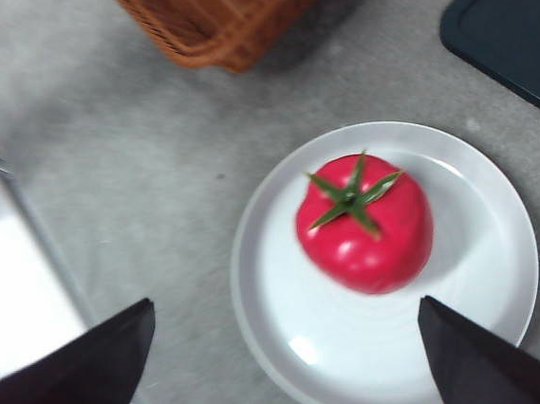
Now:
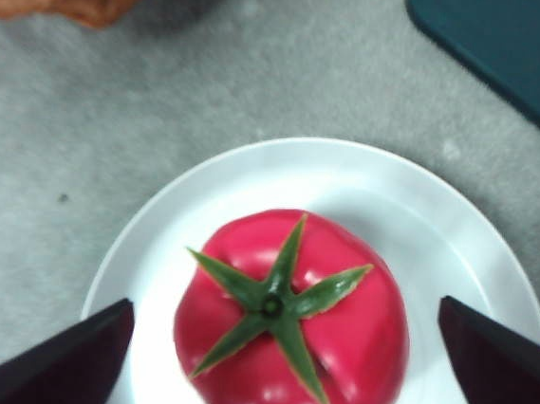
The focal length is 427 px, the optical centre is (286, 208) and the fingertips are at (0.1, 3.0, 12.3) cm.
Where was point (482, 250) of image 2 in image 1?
[492, 185]
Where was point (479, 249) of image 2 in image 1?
[490, 185]
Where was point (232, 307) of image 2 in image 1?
[327, 203]
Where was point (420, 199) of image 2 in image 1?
[451, 157]
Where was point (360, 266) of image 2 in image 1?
[395, 172]
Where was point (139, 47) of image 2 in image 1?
[265, 81]
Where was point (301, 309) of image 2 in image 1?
[365, 200]
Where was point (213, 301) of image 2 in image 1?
[316, 202]
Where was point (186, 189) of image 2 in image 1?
[296, 160]
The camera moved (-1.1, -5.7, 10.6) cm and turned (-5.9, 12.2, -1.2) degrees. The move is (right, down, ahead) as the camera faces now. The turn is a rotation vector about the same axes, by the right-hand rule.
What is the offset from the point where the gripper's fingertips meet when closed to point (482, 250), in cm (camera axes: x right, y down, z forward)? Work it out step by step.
In image 1: (492, 185)
Lens distortion: small
Without the rotation = (492, 185) rotated by (5.9, -12.2, 1.2) degrees = (391, 147)
Disparity in y = 147 - 250 = -103 px
Pixels from centre = 147 - 208 = -61 px
Depth = (focal length · move down - pixels from centre · move ahead) / disparity = (427 · (-5.7) - (-61) · 10.6) / (-103) = (-2433.9 - (-646.6)) / (-103) = -1787.3 / (-103) = 17.4 cm
Right of the camera = (x - centre x) · depth / focal length = (482 - 286) · 17.4 / 427 = 8.0 cm
Down from the camera = (y - centre y) · depth / focal length = (250 - 208) · 17.4 / 427 = 1.7 cm
Offset = (right, down, depth) - fingertips = (8.0, 1.7, 17.4) - (0.1, 3.0, 12.3) = (7.9, -1.3, 5.1) cm
Is that point where the fingertips would close? no
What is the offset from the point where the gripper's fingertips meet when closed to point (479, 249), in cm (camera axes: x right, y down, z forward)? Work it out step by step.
In image 1: (490, 185)
Lens distortion: small
Without the rotation = (490, 185) rotated by (5.9, -12.2, 1.2) degrees = (389, 147)
Disparity in y = 147 - 249 = -102 px
Pixels from centre = 147 - 208 = -61 px
Depth = (focal length · move down - pixels from centre · move ahead) / disparity = (427 · (-5.7) - (-61) · 10.6) / (-102) = (-2433.9 - (-646.6)) / (-102) = -1787.3 / (-102) = 17.5 cm
Right of the camera = (x - centre x) · depth / focal length = (479 - 286) · 17.5 / 427 = 7.9 cm
Down from the camera = (y - centre y) · depth / focal length = (249 - 208) · 17.5 / 427 = 1.7 cm
Offset = (right, down, depth) - fingertips = (7.9, 1.7, 17.5) - (0.1, 3.0, 12.3) = (7.8, -1.3, 5.2) cm
Is that point where the fingertips would close? no
